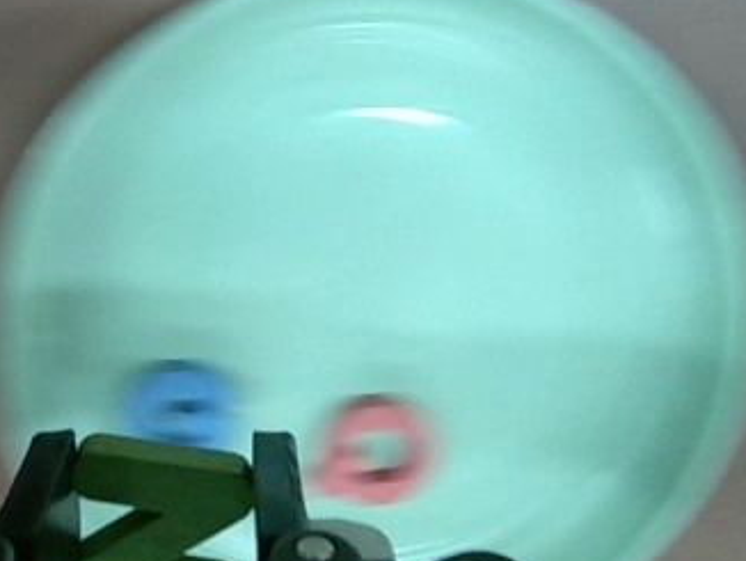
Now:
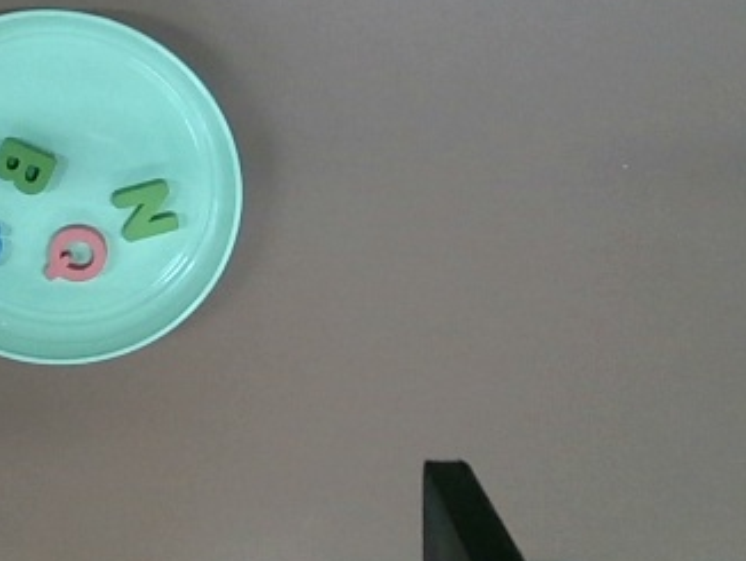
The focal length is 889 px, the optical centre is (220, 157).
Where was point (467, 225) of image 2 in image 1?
out of view
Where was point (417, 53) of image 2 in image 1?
out of view
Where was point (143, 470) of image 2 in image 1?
out of view
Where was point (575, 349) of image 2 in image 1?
out of view
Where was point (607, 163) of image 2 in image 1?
out of view
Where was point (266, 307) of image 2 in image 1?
out of view
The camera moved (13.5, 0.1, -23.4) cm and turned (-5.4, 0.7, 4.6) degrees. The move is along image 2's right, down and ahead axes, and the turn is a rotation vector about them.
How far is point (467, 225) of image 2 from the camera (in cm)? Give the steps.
In image 1: out of view, so can't triangulate
Depth by eye ≈ 50.7 cm
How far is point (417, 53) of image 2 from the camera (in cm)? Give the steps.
In image 1: out of view, so can't triangulate
Depth by eye ≈ 47.9 cm
